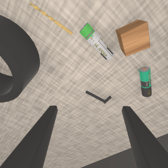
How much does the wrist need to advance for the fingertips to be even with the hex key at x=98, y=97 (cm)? 6.9 centimetres
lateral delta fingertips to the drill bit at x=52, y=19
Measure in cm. Left 4.4 centimetres
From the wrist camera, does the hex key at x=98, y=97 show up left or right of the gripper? Right
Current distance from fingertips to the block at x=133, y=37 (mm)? 85 millimetres
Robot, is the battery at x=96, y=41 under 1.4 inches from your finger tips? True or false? False
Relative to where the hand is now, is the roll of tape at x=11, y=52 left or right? Left
